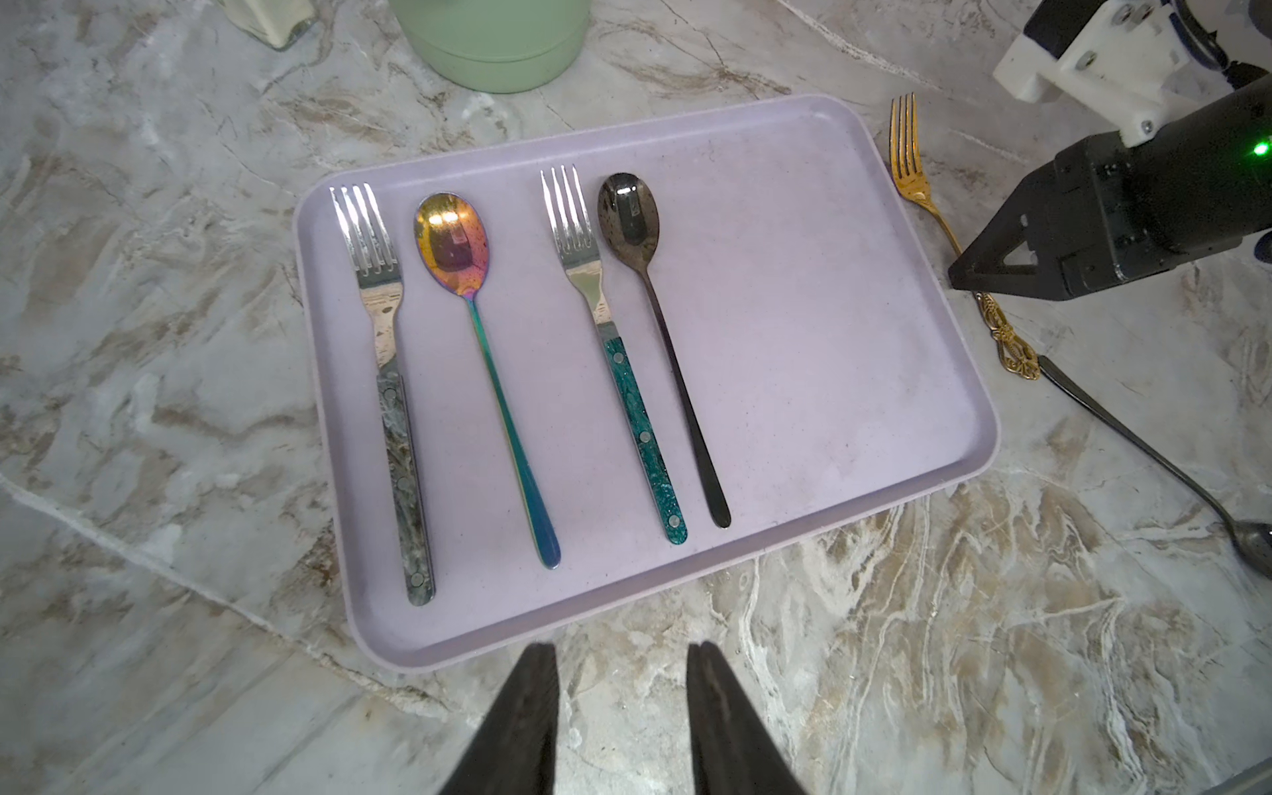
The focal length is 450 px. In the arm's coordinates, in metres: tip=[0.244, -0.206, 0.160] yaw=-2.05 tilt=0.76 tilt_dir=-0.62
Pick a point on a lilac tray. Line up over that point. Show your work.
Lilac tray: at (826, 342)
Where the gripper would land: (593, 591)
Error right in the picture ≈ 0.146 m
Error up in the picture ≈ 0.138 m
Picture right, in the arm's axes = (cos(yaw), sin(yaw)) = (cos(-2.05), sin(-2.05)) = (-0.461, -0.887)
Picture up, in the arm's axes = (-sin(yaw), cos(yaw)) = (0.887, -0.461)
Move = error right × picture right + error up × picture up = 0.146 × (-0.461, -0.887) + 0.138 × (0.887, -0.461) = (0.055, -0.193) m
New position = tip + move = (0.244, -0.206) + (0.055, -0.193) = (0.299, -0.399) m
Distance to move = √(0.055² + (-0.193)²) = 0.201 m
Lined up already (within 0.02 m)? 0.201 ≥ 0.02, so no
